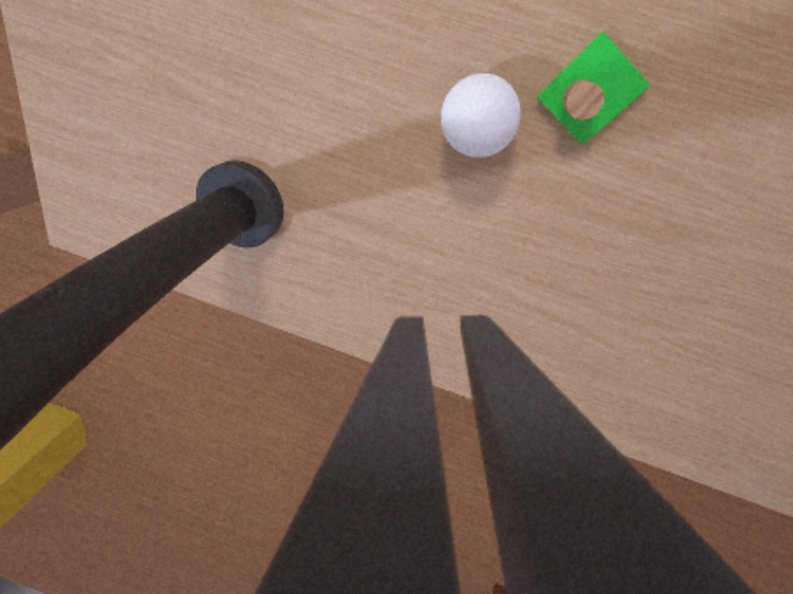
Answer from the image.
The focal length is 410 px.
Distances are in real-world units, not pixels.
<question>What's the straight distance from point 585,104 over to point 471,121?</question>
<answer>roughly 0.086 m</answer>
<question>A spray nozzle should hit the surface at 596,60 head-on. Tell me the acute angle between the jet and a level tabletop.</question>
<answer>roughly 90 deg</answer>
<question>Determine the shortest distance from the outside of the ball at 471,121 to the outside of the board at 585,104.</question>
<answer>roughly 0.020 m</answer>
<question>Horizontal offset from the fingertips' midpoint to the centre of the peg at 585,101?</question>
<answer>roughly 0.074 m</answer>
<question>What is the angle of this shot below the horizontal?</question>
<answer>roughly 55 deg</answer>
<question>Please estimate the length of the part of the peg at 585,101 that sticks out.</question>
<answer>roughly 0.024 m</answer>
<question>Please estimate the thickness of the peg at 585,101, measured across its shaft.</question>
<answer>roughly 0.026 m</answer>
